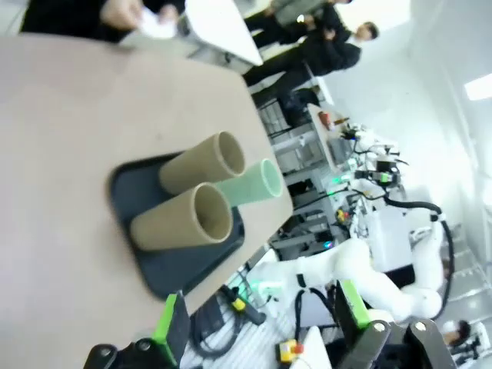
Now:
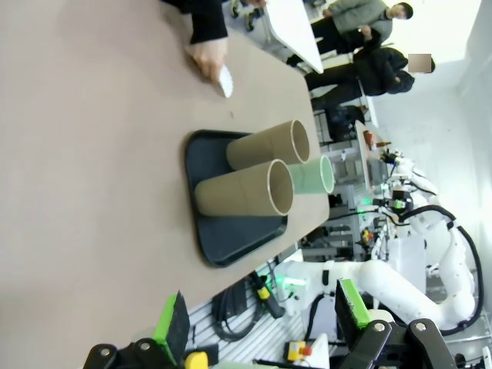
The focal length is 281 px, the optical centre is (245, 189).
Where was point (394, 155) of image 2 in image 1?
[354, 130]
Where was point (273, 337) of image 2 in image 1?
[261, 342]
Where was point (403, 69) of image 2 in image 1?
[348, 42]
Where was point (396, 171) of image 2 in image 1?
[358, 145]
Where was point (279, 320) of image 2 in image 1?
[262, 325]
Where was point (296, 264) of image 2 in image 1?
[269, 265]
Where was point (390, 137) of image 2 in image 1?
[349, 111]
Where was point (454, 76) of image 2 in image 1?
[403, 39]
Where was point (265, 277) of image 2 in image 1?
[237, 288]
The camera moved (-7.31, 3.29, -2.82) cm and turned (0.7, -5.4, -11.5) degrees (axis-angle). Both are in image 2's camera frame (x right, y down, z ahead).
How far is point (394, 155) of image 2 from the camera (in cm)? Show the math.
In image 1: (354, 130)
Lens distortion: too large to triangulate
Depth by eye ≈ 222.9 cm
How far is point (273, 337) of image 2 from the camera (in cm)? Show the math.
In image 1: (261, 342)
Lens distortion: too large to triangulate
Depth by eye ≈ 91.4 cm
